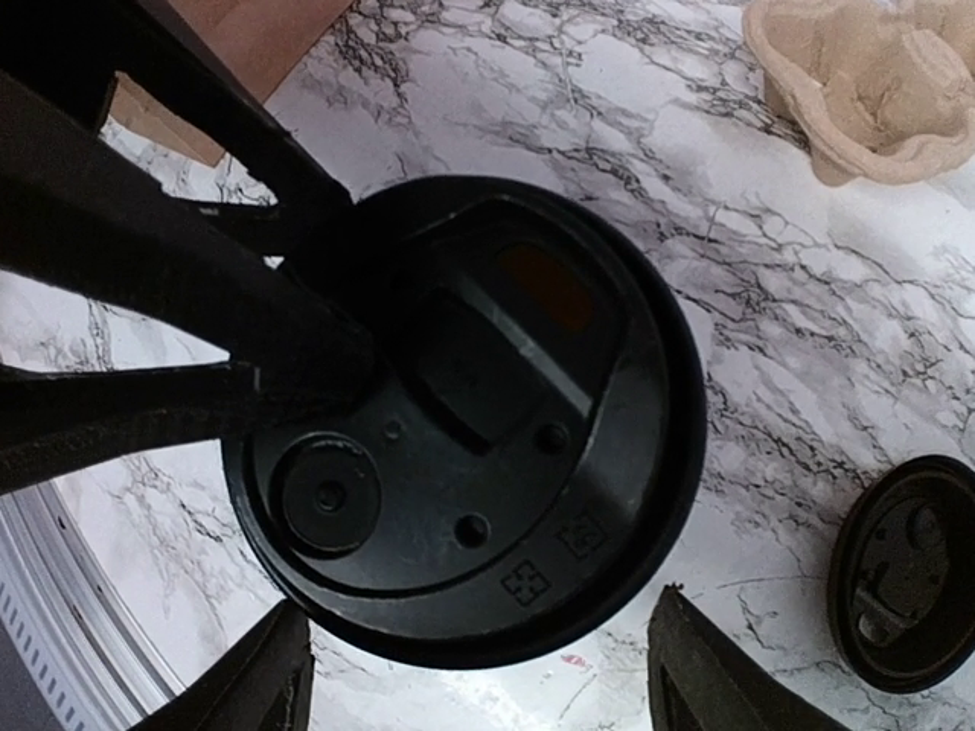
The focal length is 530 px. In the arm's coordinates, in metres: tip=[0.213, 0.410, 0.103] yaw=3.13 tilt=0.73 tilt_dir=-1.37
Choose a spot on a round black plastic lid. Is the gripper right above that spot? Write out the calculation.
Round black plastic lid: pixel (902, 574)
Where the gripper would land: (480, 627)
Gap right in the image ≈ 0.151 m
Gap up in the image ≈ -0.018 m (as if seen from straight overhead; perspective puts the point's pixel above the landing spot)
Image right, in the arm's axes = (cos(yaw), sin(yaw)) = (cos(3.13), sin(3.13)) = (-1.000, 0.012)
Image up, in the arm's axes = (-sin(yaw), cos(yaw)) = (-0.012, -1.000)
Move = gap right · image right + gap up · image up = 0.151 · (-1.000, 0.012) + (-0.018) · (-0.012, -1.000) = (-0.151, 0.020) m
Goal = tip + move = (0.213, 0.410) + (-0.151, 0.020) = (0.062, 0.430) m
Length of the move = √((-0.151)² + 0.020²) = 0.152 m
Lined up (within 0.02 m)? 0.152 ≥ 0.02, so no
